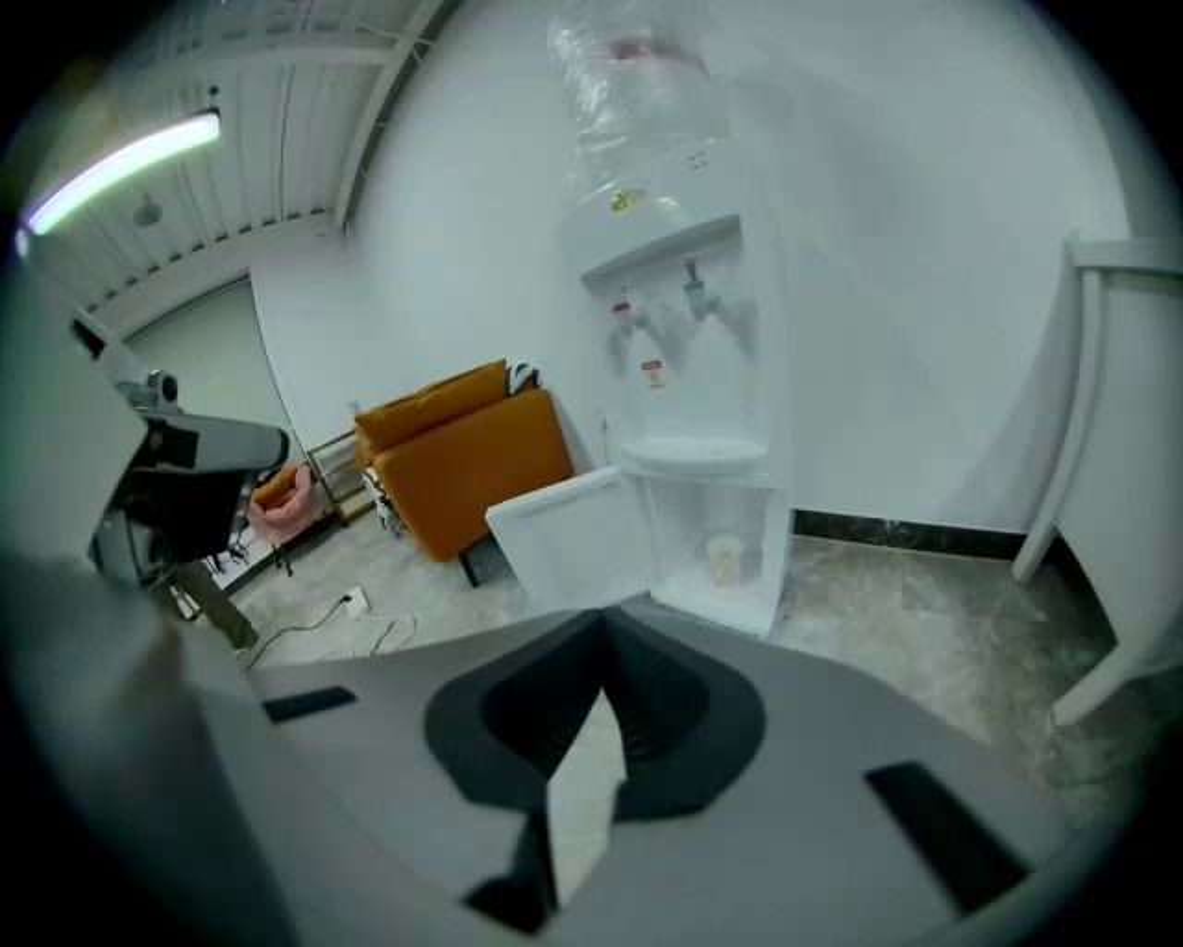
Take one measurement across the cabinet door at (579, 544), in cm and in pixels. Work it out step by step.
Actual size: about 30.6 cm
Endpoints: (513, 568), (645, 522)
Size in pixels = sqrt((645 - 513)^2 + (568 - 522)^2) = 140 px
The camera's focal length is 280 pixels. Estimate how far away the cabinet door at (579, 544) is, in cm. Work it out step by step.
Depth = focal length * actual size / size in pixels = 280 * 30.6 / 140 = 61.2 cm
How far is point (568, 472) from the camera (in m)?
1.232
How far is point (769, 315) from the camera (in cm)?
26.2
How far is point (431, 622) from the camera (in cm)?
79.8
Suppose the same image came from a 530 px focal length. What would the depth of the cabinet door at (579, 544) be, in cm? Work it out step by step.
Depth = focal length * actual size / size in pixels = 530 * 30.6 / 140 = 115.8 cm
